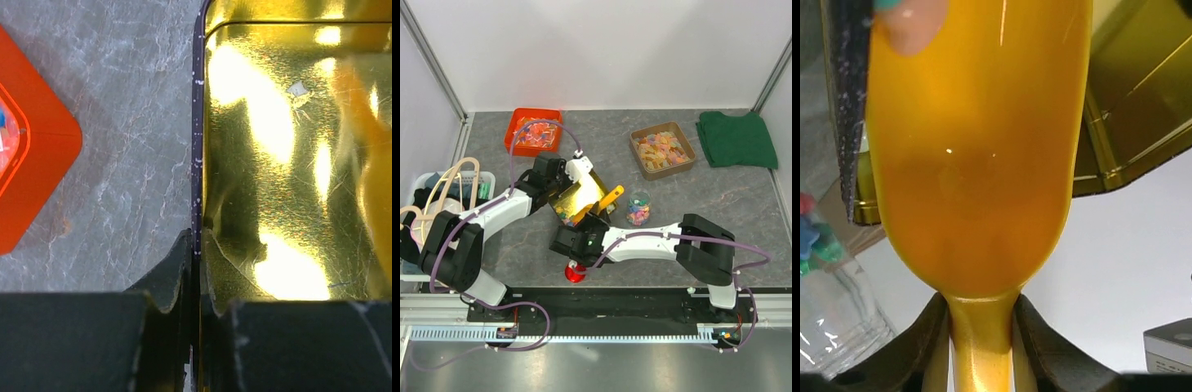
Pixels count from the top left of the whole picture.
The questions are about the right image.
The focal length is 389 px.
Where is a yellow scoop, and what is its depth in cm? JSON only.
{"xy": [978, 148], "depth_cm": 11.0}
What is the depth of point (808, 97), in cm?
19.2
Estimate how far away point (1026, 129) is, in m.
0.11
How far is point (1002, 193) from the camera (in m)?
0.12
